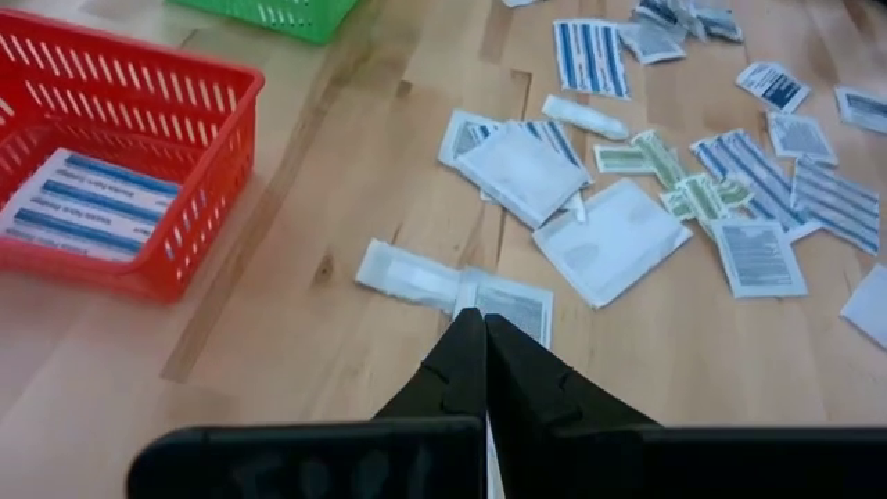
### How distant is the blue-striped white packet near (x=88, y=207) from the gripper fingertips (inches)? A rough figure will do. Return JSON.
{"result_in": 8}

